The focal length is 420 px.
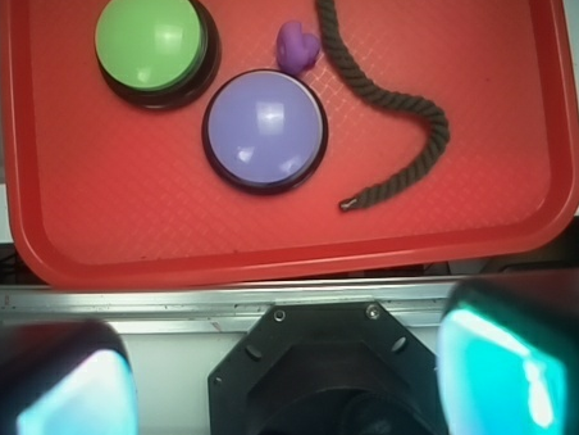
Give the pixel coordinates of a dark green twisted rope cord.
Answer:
[387,107]

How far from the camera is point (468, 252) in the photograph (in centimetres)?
28.9

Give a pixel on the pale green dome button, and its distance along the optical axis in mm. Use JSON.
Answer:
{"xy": [150, 36], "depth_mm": 263}

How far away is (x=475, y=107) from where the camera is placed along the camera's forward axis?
0.300 m

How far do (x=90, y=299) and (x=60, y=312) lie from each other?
0.080ft

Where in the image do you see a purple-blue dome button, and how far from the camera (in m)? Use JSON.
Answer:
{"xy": [264, 125], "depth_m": 0.265}

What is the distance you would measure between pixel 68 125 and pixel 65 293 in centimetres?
11.9

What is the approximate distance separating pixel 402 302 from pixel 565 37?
223 mm

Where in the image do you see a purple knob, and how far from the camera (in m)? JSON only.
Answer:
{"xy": [296, 46], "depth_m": 0.268}

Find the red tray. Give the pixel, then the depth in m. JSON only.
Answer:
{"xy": [159, 239], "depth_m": 0.300}

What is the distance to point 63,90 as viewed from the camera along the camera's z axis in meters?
0.297

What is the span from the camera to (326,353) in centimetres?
24.6

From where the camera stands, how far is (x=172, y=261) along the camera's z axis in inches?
11.79

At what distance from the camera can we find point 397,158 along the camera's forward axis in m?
0.299

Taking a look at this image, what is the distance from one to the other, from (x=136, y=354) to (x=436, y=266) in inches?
8.58

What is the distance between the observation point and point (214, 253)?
0.984 feet

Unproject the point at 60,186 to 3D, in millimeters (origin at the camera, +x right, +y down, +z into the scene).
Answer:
(-164, -22, 298)

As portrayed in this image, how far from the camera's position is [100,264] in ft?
0.981

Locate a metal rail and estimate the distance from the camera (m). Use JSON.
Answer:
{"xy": [287, 295], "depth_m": 0.286}

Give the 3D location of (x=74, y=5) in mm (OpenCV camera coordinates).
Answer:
(-159, -155, 295)
